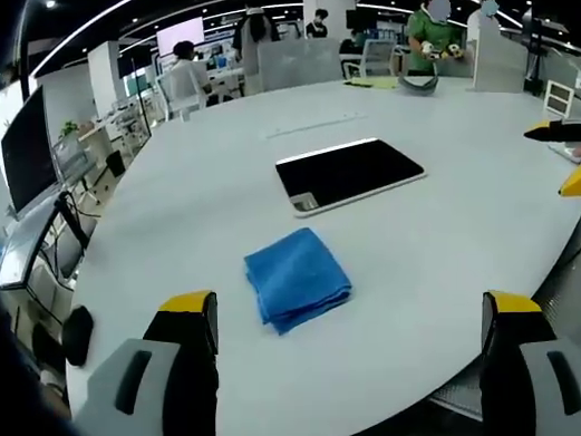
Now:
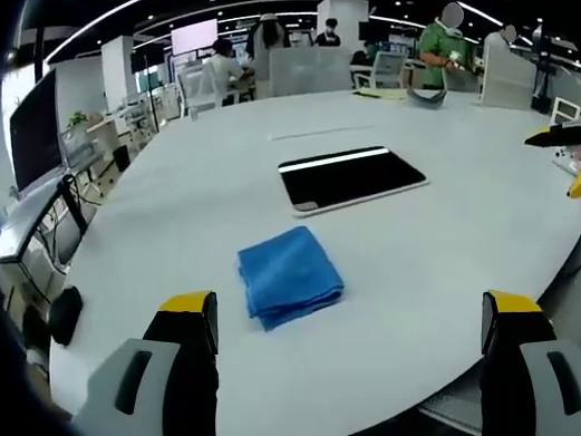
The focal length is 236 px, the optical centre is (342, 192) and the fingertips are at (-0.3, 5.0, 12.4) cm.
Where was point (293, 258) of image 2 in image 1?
[299, 261]
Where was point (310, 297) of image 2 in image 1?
[319, 299]
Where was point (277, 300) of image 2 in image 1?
[288, 305]
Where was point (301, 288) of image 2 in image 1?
[310, 290]
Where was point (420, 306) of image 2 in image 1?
[424, 302]
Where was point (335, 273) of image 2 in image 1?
[342, 274]
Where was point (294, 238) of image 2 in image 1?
[299, 240]
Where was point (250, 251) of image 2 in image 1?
[256, 256]
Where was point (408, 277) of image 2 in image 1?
[412, 273]
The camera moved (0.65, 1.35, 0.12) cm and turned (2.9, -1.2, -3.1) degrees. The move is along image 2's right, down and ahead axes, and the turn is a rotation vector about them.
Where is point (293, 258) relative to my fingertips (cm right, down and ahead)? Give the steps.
Same point in image 1: (299, 261)
Lens distortion: small
Without the rotation = (299, 261) rotated by (-2.9, 1.2, 3.1) degrees = (299, 272)
Parallax in y = 272 - 258 = 14 px
Pixels from centre = 272 - 192 = 80 px
Depth = (focal length * move down - pixels from centre * move ahead) / parallax = (236 * 1.35 - 80 * 0.12) / 14 = (318.6 - 9.6) / 14 = 309 / 14 = 22.1 cm
Right of the camera ≈ -4.8 cm
Down from the camera ≈ 6.5 cm
Offset = (right, down, depth) - fingertips = (-4.8, 6.5, 22.1) - (-0.3, 5.0, 12.4) = (-4.5, 1.5, 9.7) cm
Would the fingertips close on that exact spot? no
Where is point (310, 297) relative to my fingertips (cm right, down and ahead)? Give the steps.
Same point in image 1: (319, 299)
Lens distortion: small
Without the rotation = (319, 299) rotated by (-2.9, 1.2, 3.1) degrees = (317, 312)
Parallax in y = 312 - 297 = 15 px
Pixels from centre = 312 - 192 = 120 px
Depth = (focal length * move down - pixels from centre * move ahead) / parallax = (236 * 1.35 - 120 * 0.12) / 15 = (318.6 - 14.4) / 15 = 304.2 / 15 = 20.3 cm
Right of the camera ≈ -3.0 cm
Down from the camera ≈ 9.8 cm
Offset = (right, down, depth) - fingertips = (-3.0, 9.8, 20.3) - (-0.3, 5.0, 12.4) = (-2.7, 4.8, 7.9) cm
Would the fingertips close on that exact spot? no
